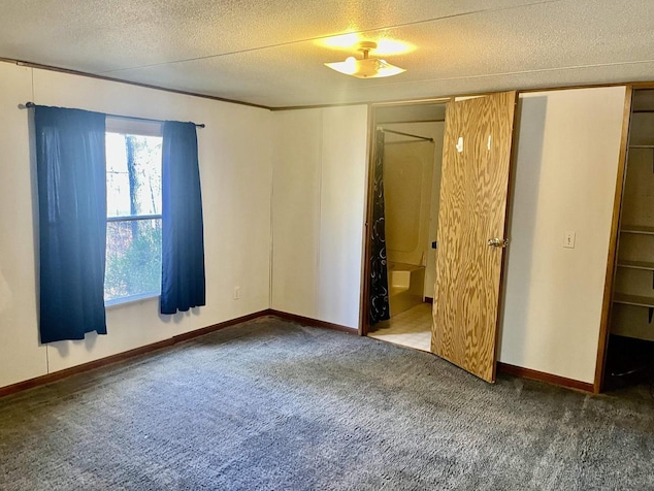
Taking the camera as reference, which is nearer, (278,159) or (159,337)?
(159,337)

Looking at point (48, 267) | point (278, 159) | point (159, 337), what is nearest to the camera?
point (48, 267)

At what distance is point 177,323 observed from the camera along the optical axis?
168 inches

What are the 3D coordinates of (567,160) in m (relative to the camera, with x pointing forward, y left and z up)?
(3.44, -1.69, 0.60)

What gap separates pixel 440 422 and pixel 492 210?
60.1 inches

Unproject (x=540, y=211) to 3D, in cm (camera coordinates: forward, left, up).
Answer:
(358, -155, 24)

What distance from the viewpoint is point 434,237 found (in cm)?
582

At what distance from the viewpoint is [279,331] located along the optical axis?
4650 millimetres

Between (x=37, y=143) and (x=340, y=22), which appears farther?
(x=37, y=143)

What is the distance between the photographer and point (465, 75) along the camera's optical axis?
122 inches

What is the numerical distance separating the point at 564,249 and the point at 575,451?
1.40 meters

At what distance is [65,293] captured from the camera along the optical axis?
3.32 metres

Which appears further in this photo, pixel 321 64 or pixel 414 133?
pixel 414 133

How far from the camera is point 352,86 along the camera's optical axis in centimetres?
357

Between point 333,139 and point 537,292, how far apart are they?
2.24 metres

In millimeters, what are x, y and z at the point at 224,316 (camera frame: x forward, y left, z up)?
(4705, 984, -678)

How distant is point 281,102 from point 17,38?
2.39 metres

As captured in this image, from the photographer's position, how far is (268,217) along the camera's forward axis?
5.07 meters

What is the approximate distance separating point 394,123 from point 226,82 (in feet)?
9.11

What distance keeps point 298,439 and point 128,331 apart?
1827mm

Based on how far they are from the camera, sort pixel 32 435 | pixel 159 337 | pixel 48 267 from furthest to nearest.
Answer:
pixel 159 337, pixel 48 267, pixel 32 435

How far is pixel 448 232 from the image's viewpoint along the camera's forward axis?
3.91 m

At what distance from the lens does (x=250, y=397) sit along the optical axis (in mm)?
3254
